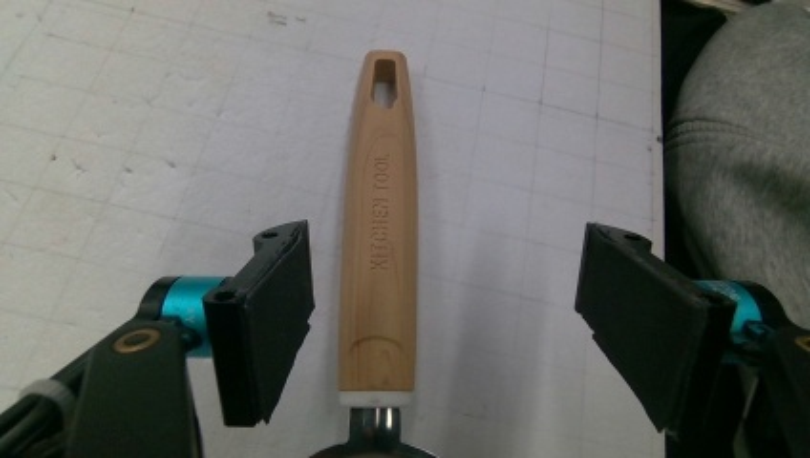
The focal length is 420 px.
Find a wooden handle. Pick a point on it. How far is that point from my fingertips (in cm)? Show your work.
Where the fingertips would meet: at (443, 252), depth ~ 11.2 cm
Wooden handle: at (379, 281), depth ~ 11.7 cm
Ahead = object depth - fingertip depth = 11.7 - 11.2 = 0.5 cm
Right of the fingertips ~ -1.8 cm
Down from the fingertips ~ 0.8 cm
Distance = sqrt(ahead**2 + right**2 + down**2) = sqrt(0.5**2 + (-1.8)**2 + 0.8**2) = 2.0 cm
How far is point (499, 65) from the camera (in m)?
0.168
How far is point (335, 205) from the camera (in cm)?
14.2
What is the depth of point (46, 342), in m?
0.119
